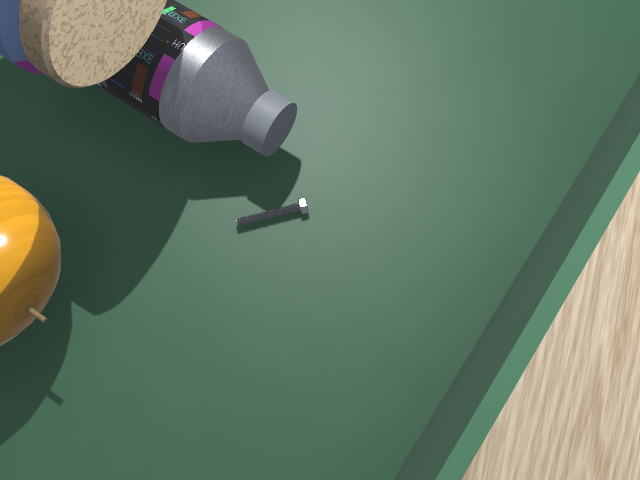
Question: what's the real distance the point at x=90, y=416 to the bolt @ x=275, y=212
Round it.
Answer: 13 centimetres

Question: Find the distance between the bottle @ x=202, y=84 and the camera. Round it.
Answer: 34 centimetres

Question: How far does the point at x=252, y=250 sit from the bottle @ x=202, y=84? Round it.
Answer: 9 centimetres

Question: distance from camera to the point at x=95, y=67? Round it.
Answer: 32 centimetres

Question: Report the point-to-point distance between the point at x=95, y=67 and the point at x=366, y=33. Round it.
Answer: 16 centimetres

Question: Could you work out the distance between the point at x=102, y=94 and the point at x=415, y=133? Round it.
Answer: 17 centimetres

